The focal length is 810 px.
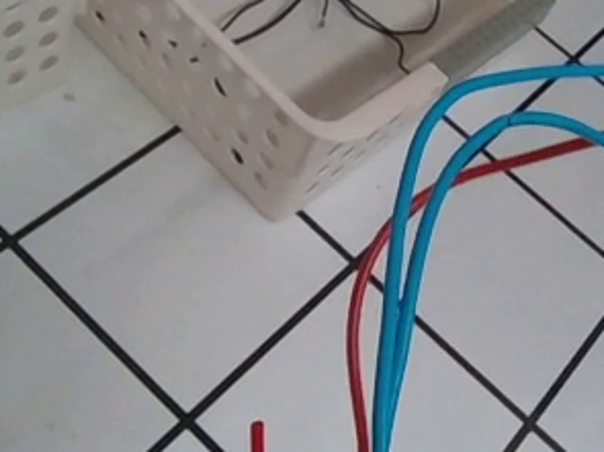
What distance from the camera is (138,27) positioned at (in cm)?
33.6

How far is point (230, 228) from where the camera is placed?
0.350 m

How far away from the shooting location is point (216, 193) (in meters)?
0.356

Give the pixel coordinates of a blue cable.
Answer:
(385, 420)

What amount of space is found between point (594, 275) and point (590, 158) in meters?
0.072

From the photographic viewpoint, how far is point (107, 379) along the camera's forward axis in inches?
12.07

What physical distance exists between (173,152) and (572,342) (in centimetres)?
19.8

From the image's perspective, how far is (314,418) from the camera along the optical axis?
316mm

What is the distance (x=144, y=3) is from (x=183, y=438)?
16.7cm

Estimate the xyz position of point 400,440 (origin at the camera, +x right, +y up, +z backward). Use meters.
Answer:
(0.039, -0.085, -0.318)

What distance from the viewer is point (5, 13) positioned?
297 millimetres

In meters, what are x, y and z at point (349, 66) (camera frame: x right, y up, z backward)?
(0.024, 0.081, -0.408)

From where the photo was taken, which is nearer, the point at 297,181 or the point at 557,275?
the point at 297,181

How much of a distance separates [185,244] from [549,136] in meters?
0.202

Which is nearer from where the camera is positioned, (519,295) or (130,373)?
(130,373)

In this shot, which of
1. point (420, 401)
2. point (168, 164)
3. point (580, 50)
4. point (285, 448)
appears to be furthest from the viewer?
point (580, 50)

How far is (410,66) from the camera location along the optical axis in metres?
0.417

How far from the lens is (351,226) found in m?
0.364
